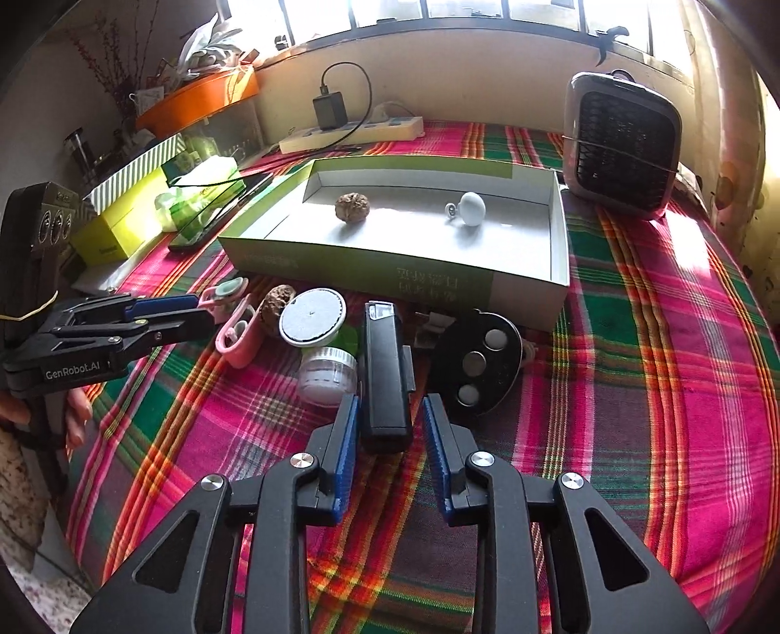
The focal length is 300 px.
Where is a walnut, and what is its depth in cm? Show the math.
Location: (353, 208)
Opposite edges: (335, 209), (369, 206)
Span in the image = sqrt((369 - 335)^2 + (209 - 206)^2) = 34 px
Actual span ≈ 2.7 cm
Depth = focal length * actual span / span in the image = 300 * 2.7 / 34 = 23.8 cm
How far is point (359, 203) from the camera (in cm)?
22.6
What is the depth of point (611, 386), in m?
0.120
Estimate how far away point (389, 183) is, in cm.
27.1
